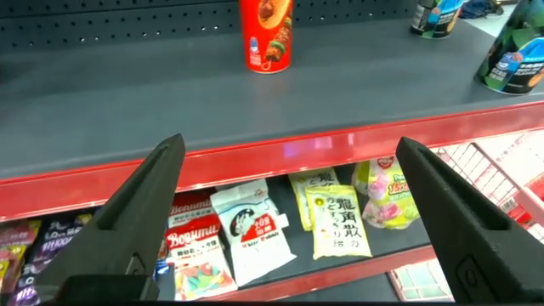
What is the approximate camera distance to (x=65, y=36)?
0.46 m

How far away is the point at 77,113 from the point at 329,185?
1.929 feet

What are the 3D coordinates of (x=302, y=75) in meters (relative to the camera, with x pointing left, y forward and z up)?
(-0.042, 0.392, 0.116)

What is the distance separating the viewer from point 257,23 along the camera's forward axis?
1.150ft

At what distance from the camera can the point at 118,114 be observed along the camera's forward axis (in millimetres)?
328

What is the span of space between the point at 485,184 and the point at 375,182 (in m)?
0.23

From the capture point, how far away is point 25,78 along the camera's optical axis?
39.8cm

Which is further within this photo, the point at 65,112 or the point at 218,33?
the point at 218,33

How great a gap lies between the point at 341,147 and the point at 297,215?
434 mm

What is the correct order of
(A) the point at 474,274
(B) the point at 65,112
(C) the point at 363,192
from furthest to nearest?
1. (C) the point at 363,192
2. (B) the point at 65,112
3. (A) the point at 474,274

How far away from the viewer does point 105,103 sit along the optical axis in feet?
1.14

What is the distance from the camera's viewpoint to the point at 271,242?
630 mm

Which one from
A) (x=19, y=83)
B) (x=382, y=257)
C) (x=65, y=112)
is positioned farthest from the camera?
(x=382, y=257)

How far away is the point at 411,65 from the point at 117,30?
0.48 metres

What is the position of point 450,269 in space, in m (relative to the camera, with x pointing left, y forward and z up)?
(-0.059, 0.092, -0.038)

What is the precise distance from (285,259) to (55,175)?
480mm

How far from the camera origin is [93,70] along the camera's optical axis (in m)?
0.41

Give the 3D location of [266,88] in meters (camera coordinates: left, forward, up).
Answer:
(0.007, 0.365, 0.090)

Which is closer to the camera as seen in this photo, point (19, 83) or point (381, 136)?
point (381, 136)

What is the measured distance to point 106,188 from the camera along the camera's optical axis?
274 mm

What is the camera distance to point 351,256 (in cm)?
63.9

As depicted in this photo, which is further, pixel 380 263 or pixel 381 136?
pixel 380 263

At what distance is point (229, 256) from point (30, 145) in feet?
1.48
